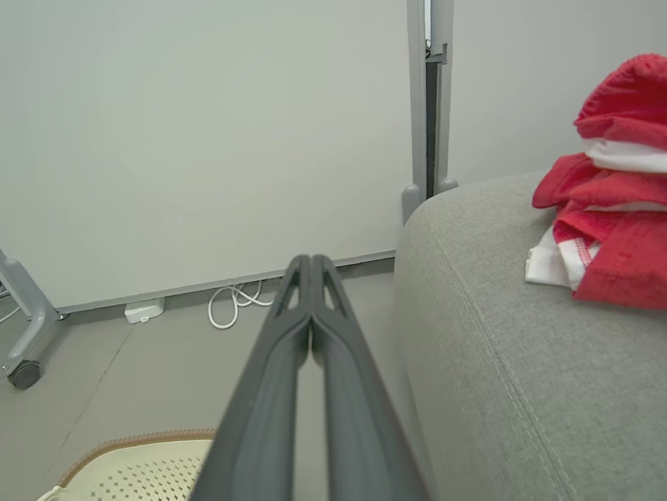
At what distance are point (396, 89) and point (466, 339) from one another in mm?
508

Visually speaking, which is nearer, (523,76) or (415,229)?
(415,229)

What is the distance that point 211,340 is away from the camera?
0.772 meters

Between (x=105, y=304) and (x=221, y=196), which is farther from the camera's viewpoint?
(x=105, y=304)

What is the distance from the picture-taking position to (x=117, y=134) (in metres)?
0.624

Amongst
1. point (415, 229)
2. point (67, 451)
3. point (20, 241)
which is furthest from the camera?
point (20, 241)

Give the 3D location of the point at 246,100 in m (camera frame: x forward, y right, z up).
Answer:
(0.616, -0.161, 0.277)

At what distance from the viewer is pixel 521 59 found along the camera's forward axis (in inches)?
24.49

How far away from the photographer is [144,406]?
647mm

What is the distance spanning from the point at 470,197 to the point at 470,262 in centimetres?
12.8

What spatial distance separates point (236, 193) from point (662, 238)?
2.155 feet

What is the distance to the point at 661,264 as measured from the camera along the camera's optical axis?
0.676ft

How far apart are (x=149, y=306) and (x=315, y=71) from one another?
0.700m

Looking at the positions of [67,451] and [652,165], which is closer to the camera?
[652,165]

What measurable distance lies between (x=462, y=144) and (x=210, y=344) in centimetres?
69.4

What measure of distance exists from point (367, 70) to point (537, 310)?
0.516 m

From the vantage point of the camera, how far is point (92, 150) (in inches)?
24.96

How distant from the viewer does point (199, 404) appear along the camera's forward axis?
2.082 feet

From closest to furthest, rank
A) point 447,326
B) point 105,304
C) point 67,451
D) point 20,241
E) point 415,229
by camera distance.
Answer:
1. point 447,326
2. point 415,229
3. point 67,451
4. point 20,241
5. point 105,304

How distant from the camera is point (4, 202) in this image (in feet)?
2.194

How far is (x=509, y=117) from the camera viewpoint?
26.78 inches

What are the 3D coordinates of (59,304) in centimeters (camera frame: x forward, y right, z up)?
(82.6, -71.0, -14.0)

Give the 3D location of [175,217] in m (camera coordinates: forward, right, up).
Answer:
(0.728, -0.349, 0.073)
